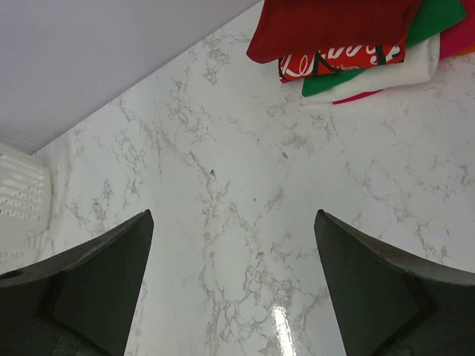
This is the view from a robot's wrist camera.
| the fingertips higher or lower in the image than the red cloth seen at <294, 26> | lower |
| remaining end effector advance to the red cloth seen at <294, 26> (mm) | 309 |
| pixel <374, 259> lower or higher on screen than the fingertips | lower |
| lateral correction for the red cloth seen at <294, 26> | right |
